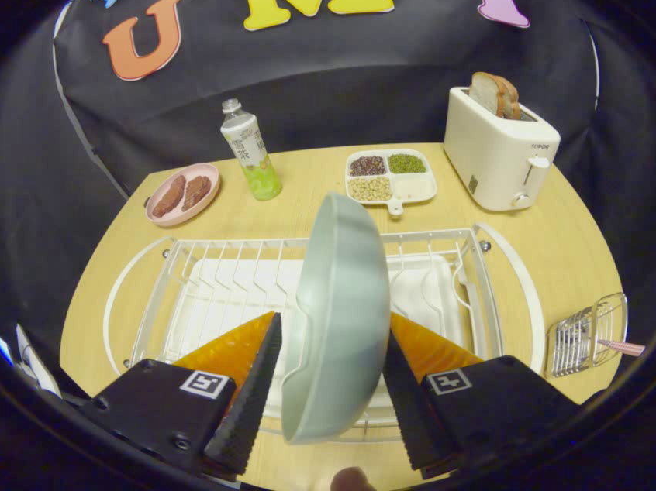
So how far away from us is the divided tray in this picture? Tell me briefly.
=> Maybe 47cm.
Edge to edge, how wide is the divided tray? Tell me briefly.
=> It's about 18cm across.
Is the pink dish or the dish rack the nearer one? Tell me briefly.
=> The dish rack sits closer.
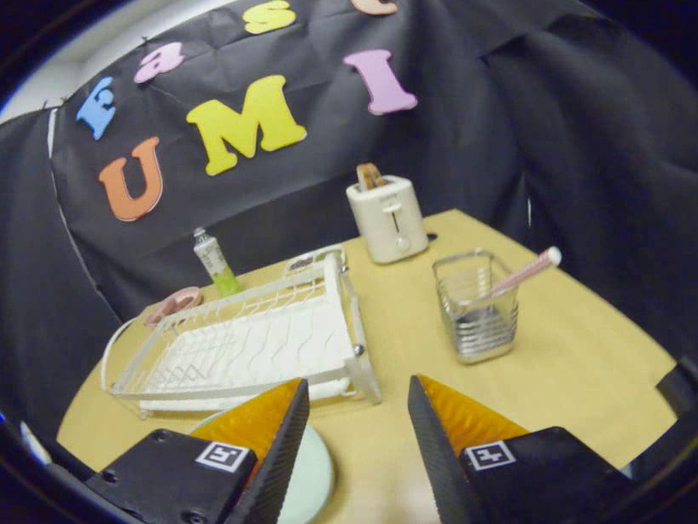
So how far away from us is the spoon in this picture? Tell me briefly.
=> Maybe 20cm.
Edge to edge, how wide is the cream toaster? Tell me briefly.
=> It's about 13cm across.
Is the tabletop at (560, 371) or the cream toaster the nearer one? Tell me briefly.
=> The tabletop sits closer.
